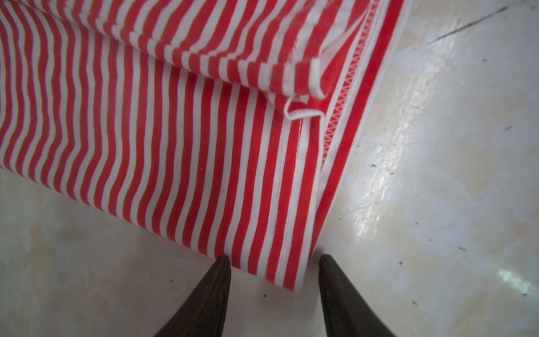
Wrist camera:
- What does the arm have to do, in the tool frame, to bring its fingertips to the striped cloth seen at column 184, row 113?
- left: 44 millimeters, then up: 66 millimeters, then forward: 35 millimeters
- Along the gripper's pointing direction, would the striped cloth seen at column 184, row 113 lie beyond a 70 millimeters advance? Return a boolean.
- false
